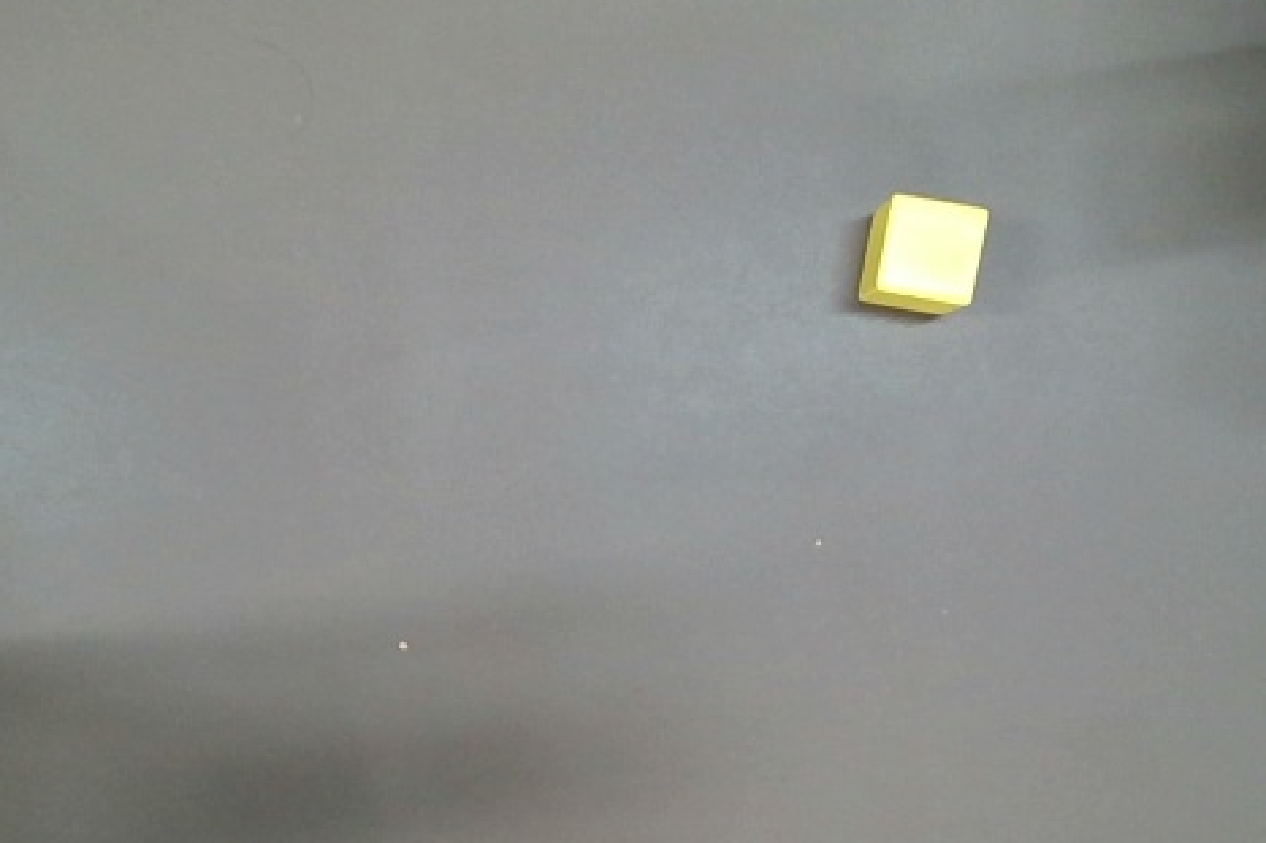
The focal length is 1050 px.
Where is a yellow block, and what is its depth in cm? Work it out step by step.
Location: (925, 242)
Edge pixels: (913, 309), (935, 200)
Span in the image = sqrt((935 - 913)^2 + (309 - 200)^2) = 111 px
Physical span ≈ 5.3 cm
Distance from the camera = focal length * physical span / span in the image = 1050 * 5.3 / 111 = 50.1 cm
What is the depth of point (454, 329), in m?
0.583
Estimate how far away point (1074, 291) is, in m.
0.569
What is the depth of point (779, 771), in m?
0.610
